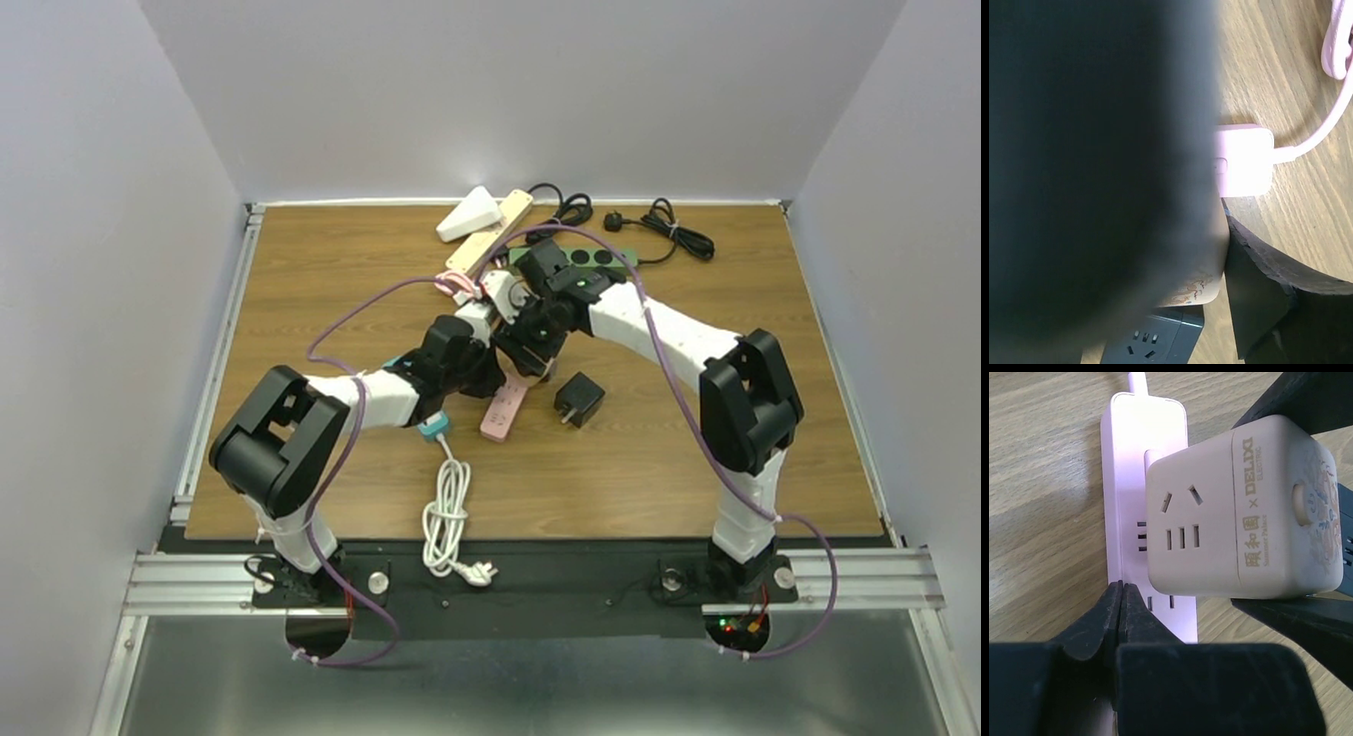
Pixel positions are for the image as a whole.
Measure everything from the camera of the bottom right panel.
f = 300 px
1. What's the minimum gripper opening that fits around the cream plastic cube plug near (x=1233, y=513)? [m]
0.074 m
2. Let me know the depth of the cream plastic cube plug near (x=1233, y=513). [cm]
9.8 cm
